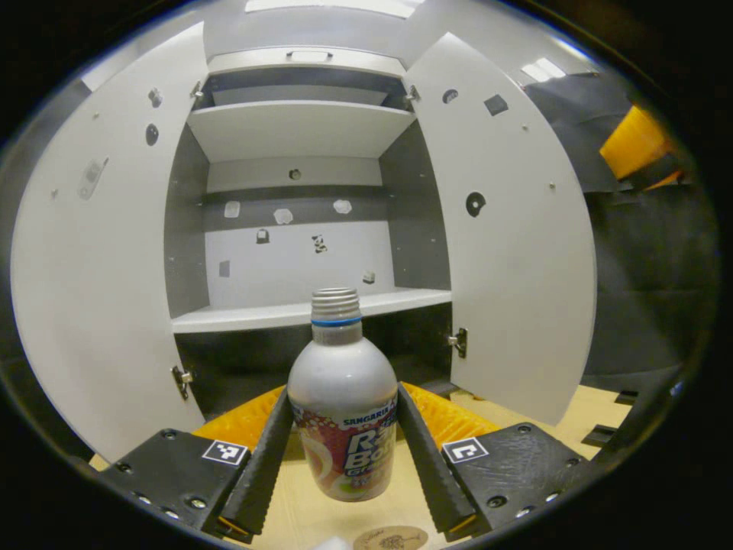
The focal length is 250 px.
Looking through the camera, the surface at (408,116) is about 17 in away.
From the camera's viewpoint, the closer of the surface at (521,216) and the surface at (253,150) is the surface at (521,216).
The surface at (379,370) sits 4 in from the camera.
The distance from the camera to the surface at (440,420) comes out to 4 in.
